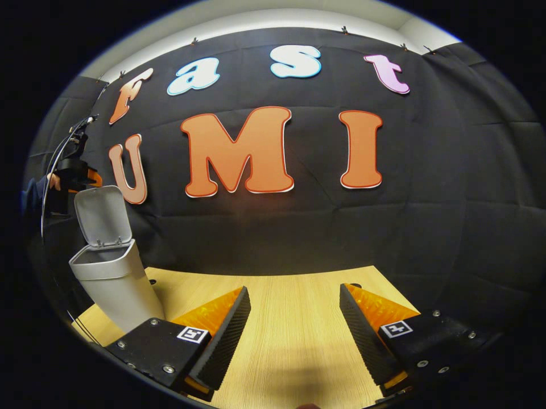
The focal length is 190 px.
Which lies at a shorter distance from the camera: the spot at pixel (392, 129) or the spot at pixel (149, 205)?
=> the spot at pixel (392, 129)
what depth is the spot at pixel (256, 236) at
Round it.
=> approx. 61 centimeters
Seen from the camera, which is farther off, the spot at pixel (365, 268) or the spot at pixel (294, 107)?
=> the spot at pixel (365, 268)
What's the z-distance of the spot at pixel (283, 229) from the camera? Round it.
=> approx. 60 centimeters
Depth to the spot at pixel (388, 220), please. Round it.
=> approx. 58 centimeters
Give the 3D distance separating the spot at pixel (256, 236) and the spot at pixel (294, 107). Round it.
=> approx. 50 centimeters
